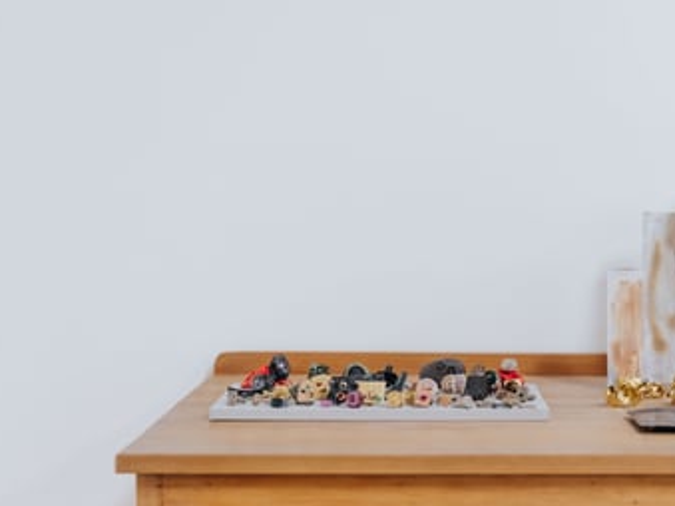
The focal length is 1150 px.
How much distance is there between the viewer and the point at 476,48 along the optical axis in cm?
192

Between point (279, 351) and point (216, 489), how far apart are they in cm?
59

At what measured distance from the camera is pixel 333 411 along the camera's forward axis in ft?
5.13

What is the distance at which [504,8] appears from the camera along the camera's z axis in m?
1.91

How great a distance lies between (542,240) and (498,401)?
1.36ft

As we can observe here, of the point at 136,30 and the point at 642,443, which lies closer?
the point at 642,443

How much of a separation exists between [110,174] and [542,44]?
0.76m

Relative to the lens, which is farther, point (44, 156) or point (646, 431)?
point (44, 156)

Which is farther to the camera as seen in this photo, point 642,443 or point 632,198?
point 632,198

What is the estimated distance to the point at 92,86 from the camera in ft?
6.49

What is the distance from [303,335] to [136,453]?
62 cm

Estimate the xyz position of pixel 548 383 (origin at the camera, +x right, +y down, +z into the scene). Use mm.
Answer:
(340, 211, 1839)

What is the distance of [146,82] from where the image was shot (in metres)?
1.97

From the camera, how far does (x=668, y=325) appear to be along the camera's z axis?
67.6 inches

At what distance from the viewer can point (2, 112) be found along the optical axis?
6.53ft

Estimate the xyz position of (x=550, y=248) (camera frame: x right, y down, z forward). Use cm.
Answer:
(36, -1, 192)

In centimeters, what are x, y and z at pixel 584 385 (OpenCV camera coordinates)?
(39, 21, 181)

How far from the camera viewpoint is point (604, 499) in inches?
53.1

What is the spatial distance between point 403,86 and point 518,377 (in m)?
0.54

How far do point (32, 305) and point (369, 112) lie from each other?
2.14 feet

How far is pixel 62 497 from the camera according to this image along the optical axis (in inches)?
78.7
